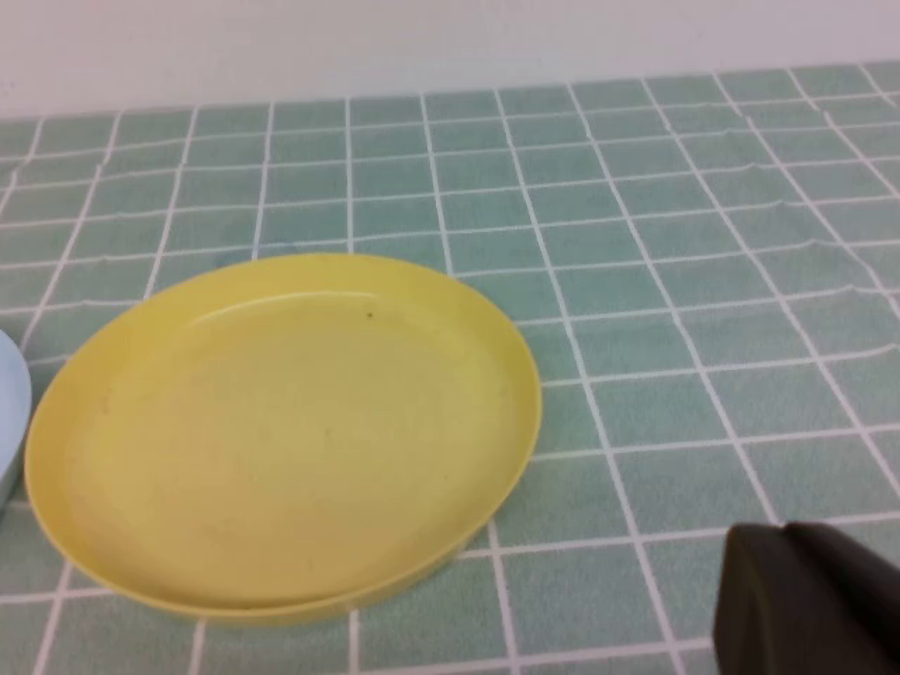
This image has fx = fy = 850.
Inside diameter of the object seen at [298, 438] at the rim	18.5 cm
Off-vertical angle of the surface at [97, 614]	90 degrees
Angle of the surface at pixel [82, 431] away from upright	56 degrees
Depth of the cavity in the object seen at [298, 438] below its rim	1.6 cm
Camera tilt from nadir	50 degrees
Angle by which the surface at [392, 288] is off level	44 degrees
